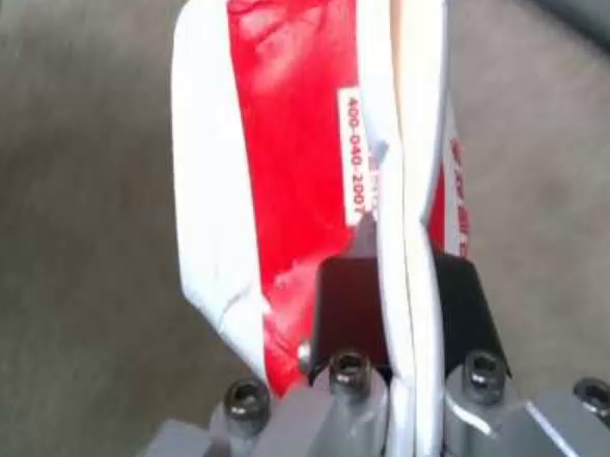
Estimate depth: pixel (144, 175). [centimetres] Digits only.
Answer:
38.4
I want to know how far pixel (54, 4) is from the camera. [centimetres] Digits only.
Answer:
45.9
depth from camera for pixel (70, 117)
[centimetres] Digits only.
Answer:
40.1
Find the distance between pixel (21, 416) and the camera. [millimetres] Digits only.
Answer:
295
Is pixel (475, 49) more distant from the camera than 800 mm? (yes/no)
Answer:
no
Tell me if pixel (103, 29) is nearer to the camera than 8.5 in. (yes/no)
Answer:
no
